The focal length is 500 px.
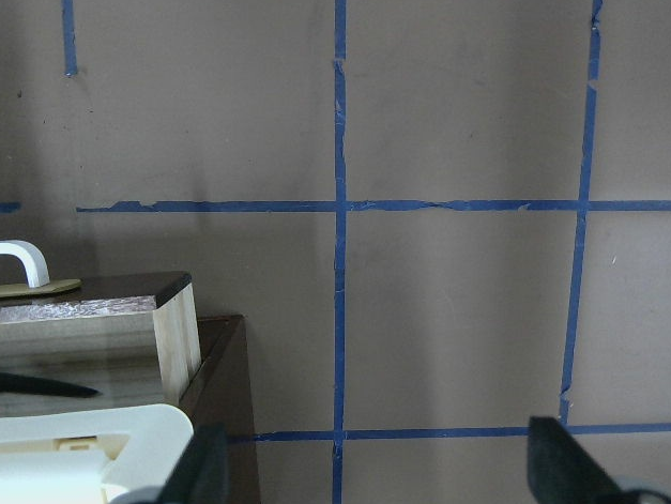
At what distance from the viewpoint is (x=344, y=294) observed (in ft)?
1.628

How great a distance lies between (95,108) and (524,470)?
22.36 inches

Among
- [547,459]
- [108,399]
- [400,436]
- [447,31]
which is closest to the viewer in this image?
[547,459]

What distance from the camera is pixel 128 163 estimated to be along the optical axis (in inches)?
18.42

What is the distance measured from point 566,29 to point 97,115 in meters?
0.442

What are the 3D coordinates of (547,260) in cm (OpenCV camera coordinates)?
(21.2, 0.9, 49.8)

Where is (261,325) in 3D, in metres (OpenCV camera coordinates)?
(-0.074, 0.074, 0.499)

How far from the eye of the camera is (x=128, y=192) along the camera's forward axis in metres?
0.472

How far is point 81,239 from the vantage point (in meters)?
0.478

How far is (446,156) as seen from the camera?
1.564 feet

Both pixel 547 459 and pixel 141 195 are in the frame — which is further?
pixel 141 195

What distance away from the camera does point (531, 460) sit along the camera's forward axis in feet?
0.469

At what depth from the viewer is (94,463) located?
0.805ft

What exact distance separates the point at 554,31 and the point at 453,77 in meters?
0.103

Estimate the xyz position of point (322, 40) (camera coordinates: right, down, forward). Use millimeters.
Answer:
(-12, -194, 455)

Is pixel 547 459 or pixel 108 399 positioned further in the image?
pixel 108 399

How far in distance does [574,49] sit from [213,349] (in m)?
0.427

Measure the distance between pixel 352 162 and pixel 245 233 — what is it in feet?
0.407

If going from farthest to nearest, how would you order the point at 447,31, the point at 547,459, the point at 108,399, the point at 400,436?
the point at 400,436 > the point at 447,31 > the point at 108,399 > the point at 547,459

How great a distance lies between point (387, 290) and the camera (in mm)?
497

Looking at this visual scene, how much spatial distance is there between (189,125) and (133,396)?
0.244m

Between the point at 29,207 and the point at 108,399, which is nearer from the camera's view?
the point at 108,399

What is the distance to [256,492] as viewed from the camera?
505mm
